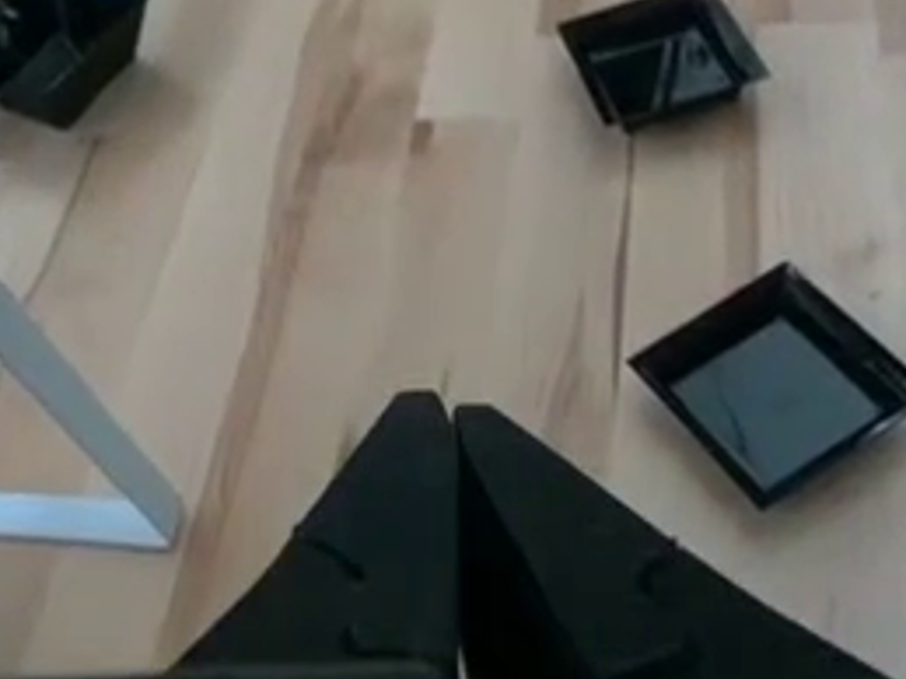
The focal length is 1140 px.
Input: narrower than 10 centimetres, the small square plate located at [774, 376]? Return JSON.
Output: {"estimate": true}
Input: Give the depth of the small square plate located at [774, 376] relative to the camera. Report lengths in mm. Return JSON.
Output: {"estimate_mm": 340}
